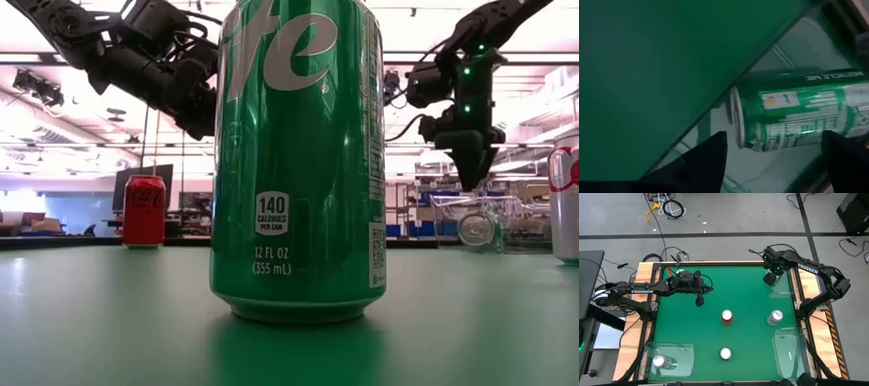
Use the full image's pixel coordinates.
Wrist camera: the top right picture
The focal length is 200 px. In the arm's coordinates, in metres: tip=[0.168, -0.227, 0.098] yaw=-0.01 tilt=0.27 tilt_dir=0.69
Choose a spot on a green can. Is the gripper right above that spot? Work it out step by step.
Green can: pixel (804, 117)
Where the gripper would land: (756, 123)
Gap right in the picture ≈ 0.037 m
Gap up in the picture ≈ 0.002 m
Picture right, in the arm's axes = (cos(yaw), sin(yaw)) = (cos(-0.01), sin(-0.01)) = (1.000, -0.010)
Picture up, in the arm's axes = (-sin(yaw), cos(yaw)) = (0.010, 1.000)
Move = gap right * picture right + gap up * picture up = 0.037 * (1.000, -0.010) + 0.002 * (0.010, 1.000) = (0.037, 0.002) m
New position = tip + move = (0.168, -0.227) + (0.037, 0.002) = (0.205, -0.225) m
Length of the move = sqrt(0.037^2 + 0.002^2) = 0.037 m
Lined up (within 0.02 m)? 0.037 >= 0.02, so no
